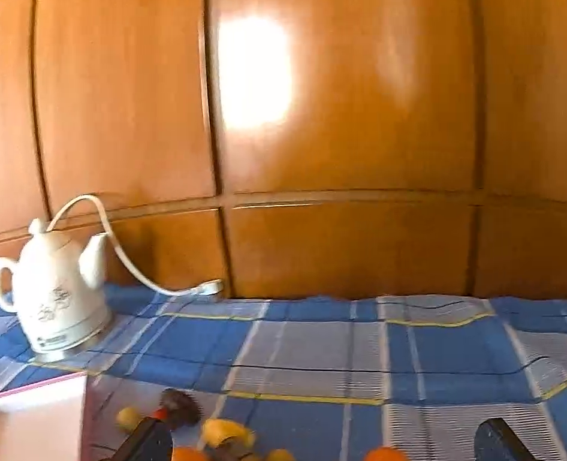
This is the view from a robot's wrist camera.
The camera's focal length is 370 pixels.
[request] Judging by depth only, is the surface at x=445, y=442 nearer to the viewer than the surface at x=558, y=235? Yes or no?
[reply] yes
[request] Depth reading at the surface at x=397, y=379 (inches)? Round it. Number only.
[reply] 14
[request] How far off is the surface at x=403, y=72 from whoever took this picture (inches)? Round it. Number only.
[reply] 18
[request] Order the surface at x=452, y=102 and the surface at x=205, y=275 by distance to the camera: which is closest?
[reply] surface at x=452, y=102
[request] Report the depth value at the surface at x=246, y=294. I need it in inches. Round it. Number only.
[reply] 24
